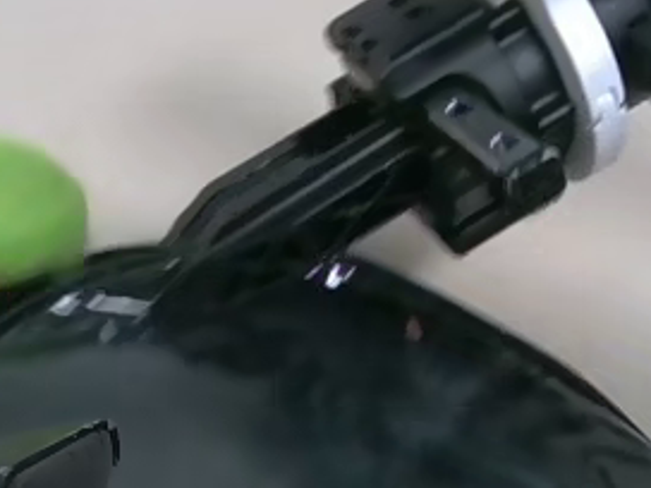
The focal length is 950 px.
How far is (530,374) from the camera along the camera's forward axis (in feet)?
0.796

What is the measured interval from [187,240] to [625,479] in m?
0.122

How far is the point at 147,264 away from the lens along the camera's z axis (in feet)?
0.809

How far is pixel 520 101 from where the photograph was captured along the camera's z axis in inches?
8.61

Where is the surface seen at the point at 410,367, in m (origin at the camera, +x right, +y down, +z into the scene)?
(0.022, 0.032, 0.242)

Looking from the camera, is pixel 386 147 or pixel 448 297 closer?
pixel 386 147

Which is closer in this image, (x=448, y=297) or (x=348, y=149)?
(x=348, y=149)

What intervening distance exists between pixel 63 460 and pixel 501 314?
21.3 cm

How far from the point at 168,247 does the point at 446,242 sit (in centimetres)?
7.2

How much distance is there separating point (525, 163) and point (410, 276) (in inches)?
3.47

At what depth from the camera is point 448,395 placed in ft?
0.779

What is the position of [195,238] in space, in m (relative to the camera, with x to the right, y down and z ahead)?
(-0.032, -0.001, 0.235)

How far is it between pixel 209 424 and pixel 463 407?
6.4cm

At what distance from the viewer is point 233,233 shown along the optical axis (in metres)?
0.225

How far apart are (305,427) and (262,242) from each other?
4.5cm

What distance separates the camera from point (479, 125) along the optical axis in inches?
8.37

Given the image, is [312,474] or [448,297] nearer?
[312,474]

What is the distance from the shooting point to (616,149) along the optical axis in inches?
8.91

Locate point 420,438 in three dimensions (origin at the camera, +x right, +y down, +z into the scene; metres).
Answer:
(0.023, 0.048, 0.228)

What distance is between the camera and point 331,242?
23.1cm

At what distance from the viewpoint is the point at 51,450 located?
0.273ft
